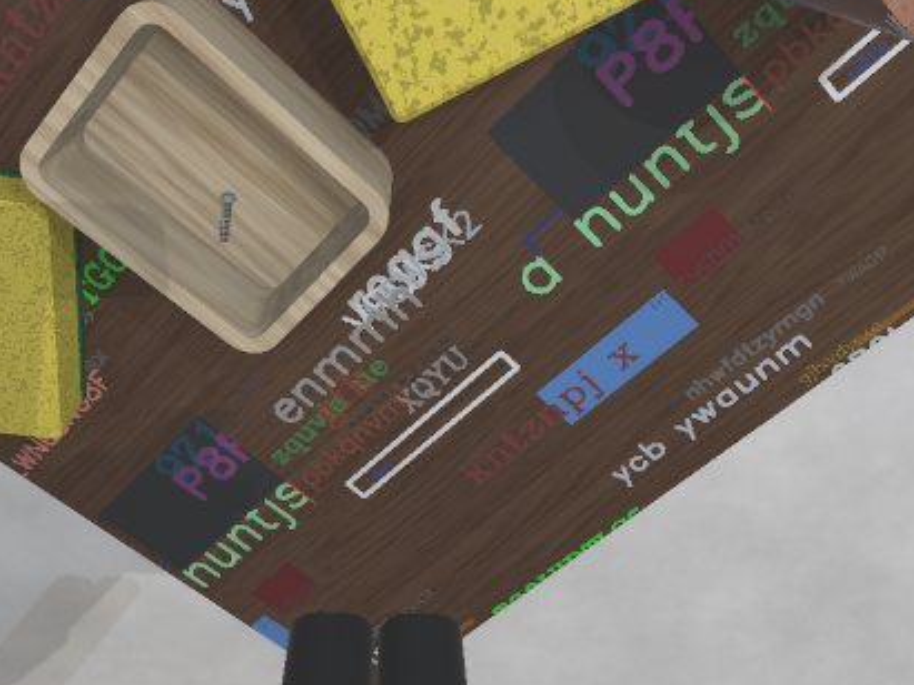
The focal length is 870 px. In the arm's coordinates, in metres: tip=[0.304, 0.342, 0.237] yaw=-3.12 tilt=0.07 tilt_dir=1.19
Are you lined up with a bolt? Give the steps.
Bolt: pixel (227, 214)
Spot straight below the gripper: (400, 206)
Error right in the image ≈ -0.060 m
Error up in the image ≈ -0.003 m
Image right, in the arm's axes = (cos(yaw), sin(yaw)) = (cos(-3.12), sin(-3.12)) = (-1.000, -0.022)
Image up, in the arm's axes = (-sin(yaw), cos(yaw)) = (0.022, -1.000)
Move = error right * image right + error up * image up = -0.060 * (-1.000, -0.022) + (-0.003) * (0.022, -1.000) = (0.060, 0.004) m
New position = tip + move = (0.304, 0.342) + (0.060, 0.004) = (0.364, 0.346) m
Distance to move = sqrt(0.060^2 + 0.004^2) = 0.060 m
Lined up (within 0.02 m)? 0.060 >= 0.02, so no
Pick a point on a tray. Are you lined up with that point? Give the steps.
Tray: pixel (207, 150)
Spot straight below the gripper: (400, 206)
Error right in the image ≈ -0.067 m
Error up in the image ≈ 0.018 m
Image right, in the arm's axes = (cos(yaw), sin(yaw)) = (cos(-3.12), sin(-3.12)) = (-1.000, -0.022)
Image up, in the arm's axes = (-sin(yaw), cos(yaw)) = (0.022, -1.000)
Move = error right * image right + error up * image up = -0.067 * (-1.000, -0.022) + 0.018 * (0.022, -1.000) = (0.067, -0.017) m
New position = tip + move = (0.304, 0.342) + (0.067, -0.017) = (0.371, 0.325) m
Distance to move = sqrt(0.067^2 + (-0.017)^2) = 0.069 m
Lined up (within 0.02 m)? 0.069 >= 0.02, so no
